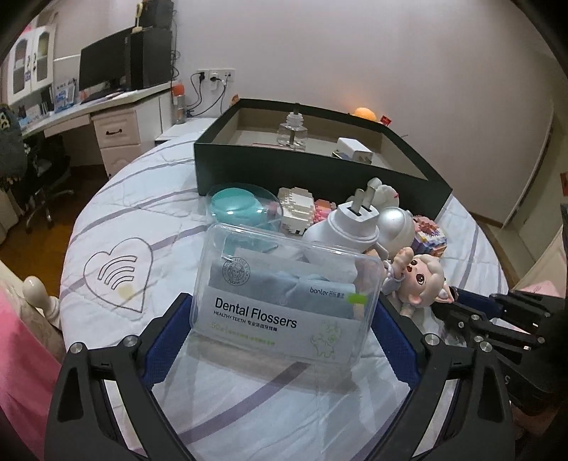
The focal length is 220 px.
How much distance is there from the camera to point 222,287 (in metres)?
0.097

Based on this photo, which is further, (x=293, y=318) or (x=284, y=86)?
(x=284, y=86)

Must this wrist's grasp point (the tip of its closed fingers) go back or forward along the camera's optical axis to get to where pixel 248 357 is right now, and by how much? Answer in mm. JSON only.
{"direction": "back", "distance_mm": 25}

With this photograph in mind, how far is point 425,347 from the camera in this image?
0.198 feet

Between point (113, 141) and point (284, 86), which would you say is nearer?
point (113, 141)

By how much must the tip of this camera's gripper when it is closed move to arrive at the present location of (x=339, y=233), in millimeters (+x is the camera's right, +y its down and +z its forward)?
(38, -35, 3)

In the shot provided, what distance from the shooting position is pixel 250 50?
3.152 feet

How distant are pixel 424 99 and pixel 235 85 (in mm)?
1314

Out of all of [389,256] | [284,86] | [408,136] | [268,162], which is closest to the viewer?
[389,256]

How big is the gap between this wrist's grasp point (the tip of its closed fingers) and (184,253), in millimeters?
74

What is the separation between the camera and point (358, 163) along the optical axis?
0.179 meters

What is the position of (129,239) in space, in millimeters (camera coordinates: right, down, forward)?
(-123, 5, 149)

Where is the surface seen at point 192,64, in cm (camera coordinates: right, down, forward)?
(-54.4, -107.0, 99.0)

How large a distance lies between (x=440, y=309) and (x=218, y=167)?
225mm

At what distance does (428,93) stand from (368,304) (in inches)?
68.47

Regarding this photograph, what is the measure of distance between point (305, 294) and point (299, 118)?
0.255 m

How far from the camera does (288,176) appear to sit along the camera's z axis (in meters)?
0.191

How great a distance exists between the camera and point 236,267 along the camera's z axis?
3.86 inches

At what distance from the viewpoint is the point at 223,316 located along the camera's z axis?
9.5 cm

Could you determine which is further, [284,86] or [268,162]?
[284,86]

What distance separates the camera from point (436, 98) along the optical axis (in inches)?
41.36

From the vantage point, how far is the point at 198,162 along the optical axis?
7.18 inches

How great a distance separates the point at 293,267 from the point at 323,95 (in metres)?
1.420

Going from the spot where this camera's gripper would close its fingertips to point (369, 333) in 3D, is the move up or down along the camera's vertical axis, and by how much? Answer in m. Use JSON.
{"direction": "down", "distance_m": 0.030}

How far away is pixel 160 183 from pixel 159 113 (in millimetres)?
1116

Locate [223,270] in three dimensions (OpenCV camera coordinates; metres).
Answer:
(-0.026, 0.017, 0.098)

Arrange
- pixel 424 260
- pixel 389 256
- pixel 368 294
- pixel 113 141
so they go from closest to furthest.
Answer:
pixel 368 294 → pixel 424 260 → pixel 389 256 → pixel 113 141
